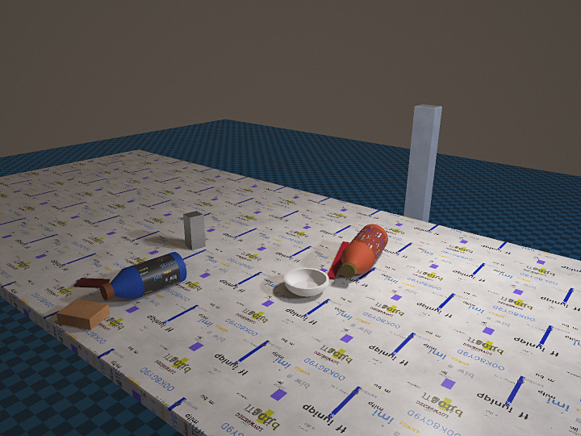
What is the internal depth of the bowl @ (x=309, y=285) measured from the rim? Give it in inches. 0.9
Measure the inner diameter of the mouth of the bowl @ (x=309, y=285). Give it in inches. 3.1
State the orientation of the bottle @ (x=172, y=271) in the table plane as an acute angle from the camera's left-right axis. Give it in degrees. 44
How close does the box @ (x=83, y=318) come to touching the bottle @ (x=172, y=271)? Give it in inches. 0.5
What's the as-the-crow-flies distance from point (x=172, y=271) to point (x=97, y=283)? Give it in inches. 6.4
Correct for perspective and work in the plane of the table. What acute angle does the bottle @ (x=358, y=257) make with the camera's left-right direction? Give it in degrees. 65
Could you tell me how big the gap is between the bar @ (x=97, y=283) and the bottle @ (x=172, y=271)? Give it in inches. 2.0
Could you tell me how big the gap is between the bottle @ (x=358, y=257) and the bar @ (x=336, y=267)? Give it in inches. 0.6
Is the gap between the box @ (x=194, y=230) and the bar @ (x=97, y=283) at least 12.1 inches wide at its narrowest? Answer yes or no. No
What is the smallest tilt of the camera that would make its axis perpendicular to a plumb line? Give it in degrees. 21
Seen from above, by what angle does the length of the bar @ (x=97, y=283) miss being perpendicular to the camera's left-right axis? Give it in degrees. 87
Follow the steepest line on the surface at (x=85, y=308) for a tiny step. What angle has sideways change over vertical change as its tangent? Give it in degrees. 90
